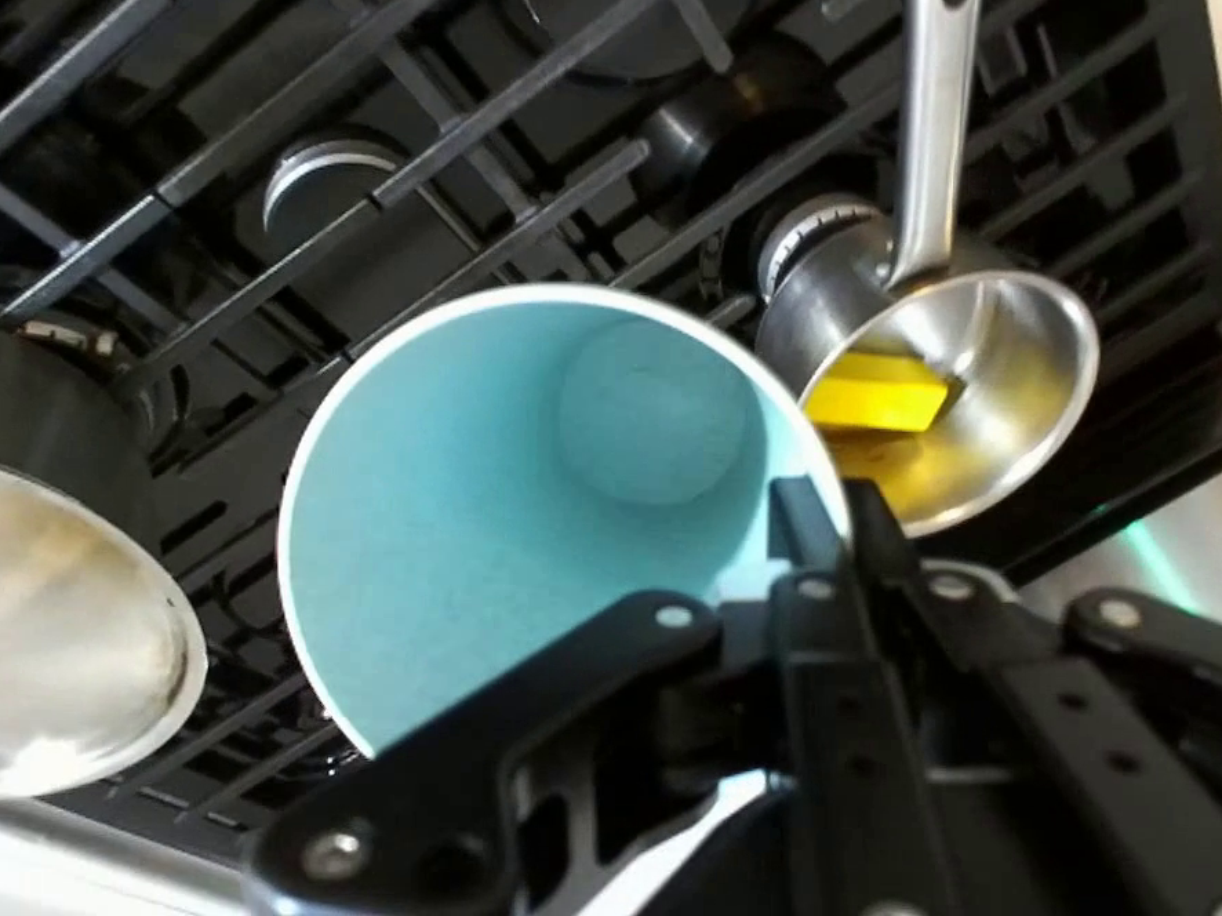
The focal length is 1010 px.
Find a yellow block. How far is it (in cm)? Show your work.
Pixel: (879, 393)
Edges: (875, 428), (878, 355)
Span in the image = √((878 - 875)² + (428 - 355)²) = 73 px
Real span ≈ 3.7 cm
Depth = focal length · real span / span in the image = 1010 · 3.7 / 73 = 51.2 cm
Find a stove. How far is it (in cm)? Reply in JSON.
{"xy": [259, 131], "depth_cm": 37.4}
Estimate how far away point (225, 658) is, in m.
0.59
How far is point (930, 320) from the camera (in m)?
0.50
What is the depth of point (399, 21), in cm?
36.2
